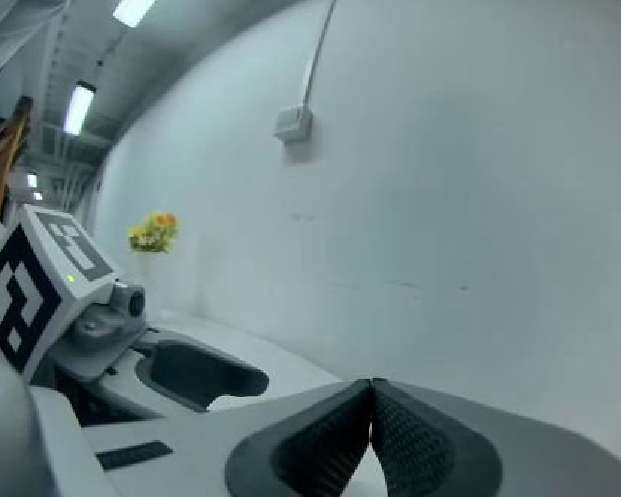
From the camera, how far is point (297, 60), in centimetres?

~68.2 cm

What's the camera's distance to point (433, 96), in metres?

~0.407 m

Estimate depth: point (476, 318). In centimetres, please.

~30.9 cm

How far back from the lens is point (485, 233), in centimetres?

~32.1 cm

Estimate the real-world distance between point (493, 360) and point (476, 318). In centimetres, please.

~8.4 cm

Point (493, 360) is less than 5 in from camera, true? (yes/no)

No

